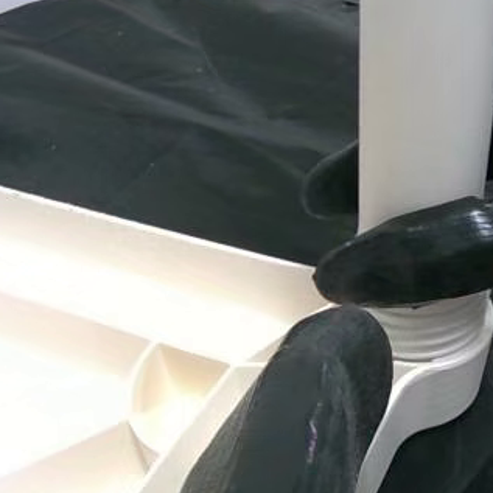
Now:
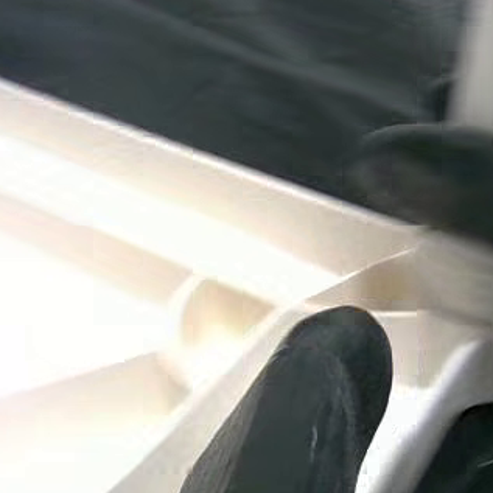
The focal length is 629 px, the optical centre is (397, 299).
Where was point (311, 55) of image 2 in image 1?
[264, 111]
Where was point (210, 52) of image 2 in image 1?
[165, 117]
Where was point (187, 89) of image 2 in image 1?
[144, 160]
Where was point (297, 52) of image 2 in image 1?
[250, 109]
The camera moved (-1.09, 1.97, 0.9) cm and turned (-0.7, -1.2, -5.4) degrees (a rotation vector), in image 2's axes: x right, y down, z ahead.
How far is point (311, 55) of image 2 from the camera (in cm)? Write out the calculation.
In image 1: (264, 111)
Lens distortion: small
Corrected for the turn = (264, 111) rotated by (0.7, 1.2, 5.4) degrees = (296, 92)
Parallax in y = 92 - 55 = 37 px
Pixels from centre = 92 - 299 = -207 px
Depth = (focal length · move down - pixels from centre · move ahead) / parallax = (629 · 1.97 - (-207) · 0.9) / 37 = (1239.13 - (-186.3)) / 37 = 1425.43 / 37 = 38.5 cm
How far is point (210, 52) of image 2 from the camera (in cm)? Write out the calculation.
In image 1: (165, 117)
Lens distortion: small
Corrected for the turn = (165, 117) rotated by (0.7, 1.2, 5.4) degrees = (197, 90)
Parallax in y = 90 - 52 = 38 px
Pixels from centre = 90 - 299 = -209 px
Depth = (focal length · move down - pixels from centre · move ahead) / parallax = (629 · 1.97 - (-209) · 0.9) / 38 = (1239.13 - (-188.1)) / 38 = 1427.23 / 38 = 37.6 cm
